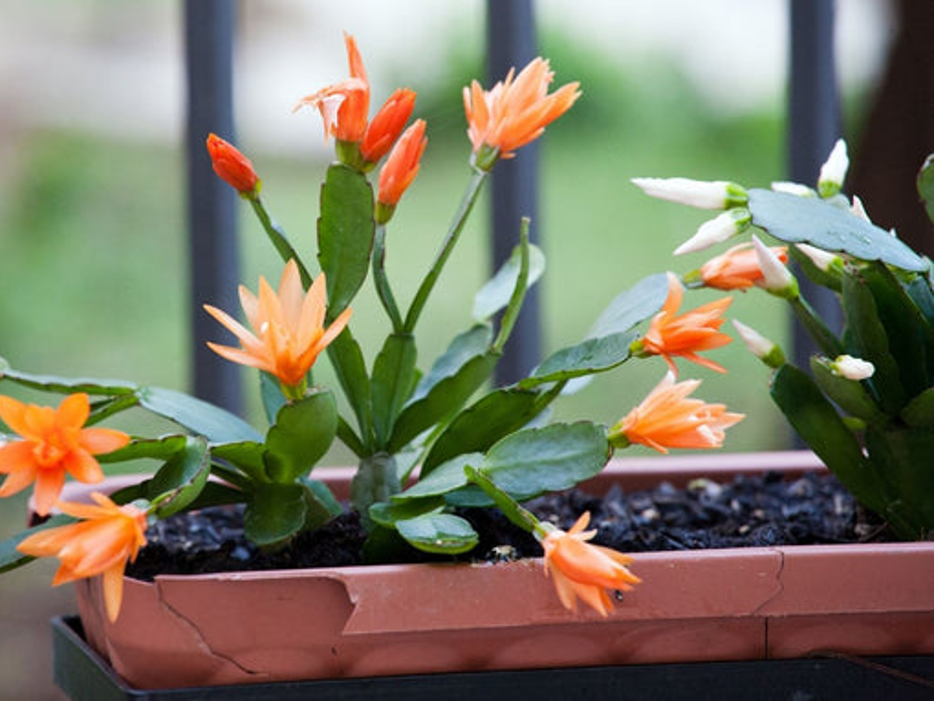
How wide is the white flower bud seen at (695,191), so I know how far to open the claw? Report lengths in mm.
Around 9mm.

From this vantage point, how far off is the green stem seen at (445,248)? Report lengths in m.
Around 0.613m.

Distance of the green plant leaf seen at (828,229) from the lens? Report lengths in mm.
Around 566mm.

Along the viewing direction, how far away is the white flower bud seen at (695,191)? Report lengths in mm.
Around 603mm.

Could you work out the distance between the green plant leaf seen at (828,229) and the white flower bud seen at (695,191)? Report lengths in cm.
Around 5.4cm.

